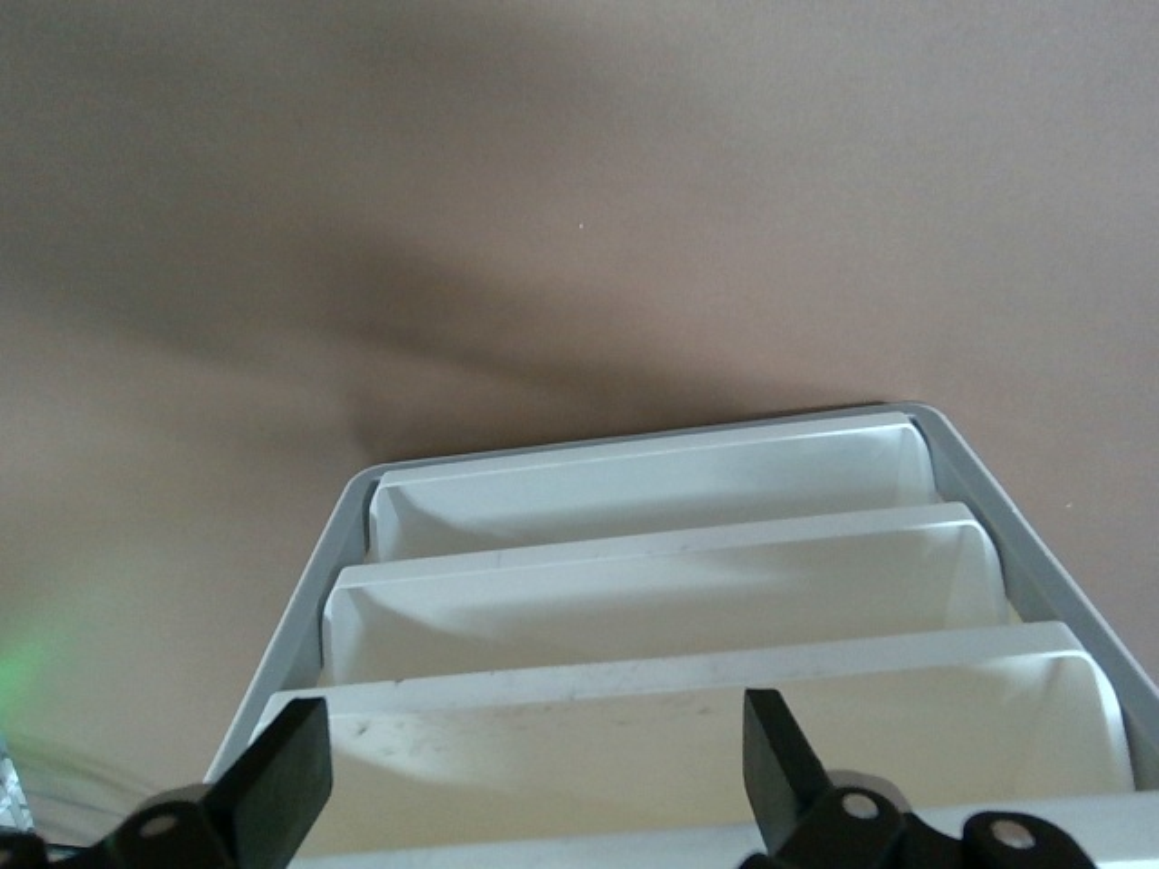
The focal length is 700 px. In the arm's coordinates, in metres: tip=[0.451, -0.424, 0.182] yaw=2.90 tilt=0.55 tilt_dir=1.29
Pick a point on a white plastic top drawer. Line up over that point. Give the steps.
White plastic top drawer: pixel (723, 697)
Spot straight below the gripper: (570, 333)
Offset right in the image ~ 0.050 m
Offset up in the image ~ -0.036 m
Image right, in the arm's axes = (cos(yaw), sin(yaw)) = (cos(2.90), sin(2.90)) = (-0.971, 0.239)
Image up, in the arm's axes = (-sin(yaw), cos(yaw)) = (-0.239, -0.971)
Move = offset right * image right + offset up * image up = 0.050 * (-0.971, 0.239) + (-0.036) * (-0.239, -0.971) = (-0.040, 0.047) m
New position = tip + move = (0.451, -0.424) + (-0.040, 0.047) = (0.411, -0.377) m
Length of the move = sqrt((-0.040)**2 + 0.047**2) = 0.062 m
Lined up before moving (within 0.02 m)? 0.062 >= 0.02, so no
